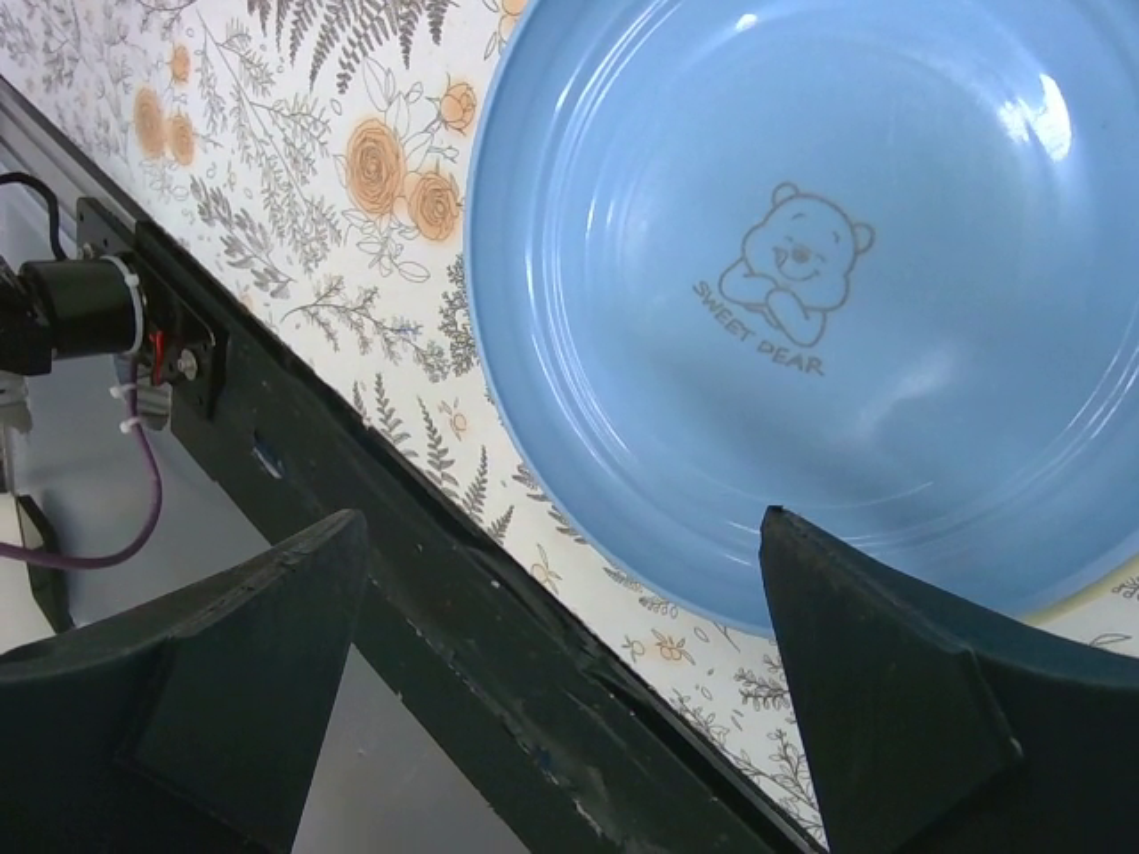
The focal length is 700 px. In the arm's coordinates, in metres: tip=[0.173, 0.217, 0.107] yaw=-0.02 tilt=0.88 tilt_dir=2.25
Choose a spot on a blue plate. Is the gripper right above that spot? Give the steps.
Blue plate: pixel (805, 249)
Going straight down, the gripper lands at: (725, 451)
Error right in the image ≈ 0.020 m
Error up in the image ≈ 0.057 m
Image right, in the arm's axes = (cos(yaw), sin(yaw)) = (cos(-0.02), sin(-0.02)) = (1.000, -0.020)
Image up, in the arm's axes = (-sin(yaw), cos(yaw)) = (0.020, 1.000)
Move = error right × image right + error up × image up = 0.020 × (1.000, -0.020) + 0.057 × (0.020, 1.000) = (0.021, 0.057) m
Goal = tip + move = (0.173, 0.217) + (0.021, 0.057) = (0.194, 0.274) m
Distance to move = √(0.021² + 0.057²) = 0.061 m
Lined up (within 0.02 m)? 0.061 ≥ 0.02, so no
